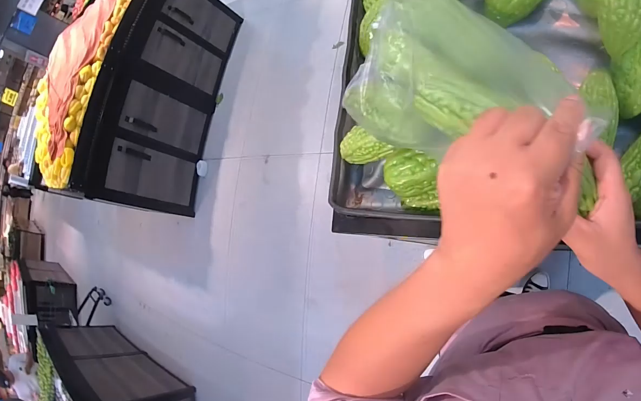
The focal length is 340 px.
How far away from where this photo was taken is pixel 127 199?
5.688ft

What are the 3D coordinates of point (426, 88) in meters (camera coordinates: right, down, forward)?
(0.093, -0.101, 0.277)

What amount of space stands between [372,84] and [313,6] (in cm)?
200.2

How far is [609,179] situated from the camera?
0.621 feet

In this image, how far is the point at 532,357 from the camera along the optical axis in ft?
0.778

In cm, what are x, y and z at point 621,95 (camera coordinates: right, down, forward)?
(34.5, -12.7, 25.7)

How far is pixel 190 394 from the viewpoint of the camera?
1.885m

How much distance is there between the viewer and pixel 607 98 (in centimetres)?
26.3

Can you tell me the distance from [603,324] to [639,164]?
0.662 feet

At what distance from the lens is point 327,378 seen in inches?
11.27

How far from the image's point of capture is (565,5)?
295mm

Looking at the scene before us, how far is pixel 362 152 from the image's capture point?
482 millimetres

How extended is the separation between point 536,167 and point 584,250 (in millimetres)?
133

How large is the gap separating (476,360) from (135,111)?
2.026 metres

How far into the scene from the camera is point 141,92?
173.3cm

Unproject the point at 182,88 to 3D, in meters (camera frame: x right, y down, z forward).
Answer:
(-0.943, -0.711, 1.987)

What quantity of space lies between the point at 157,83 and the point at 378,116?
1.949 metres
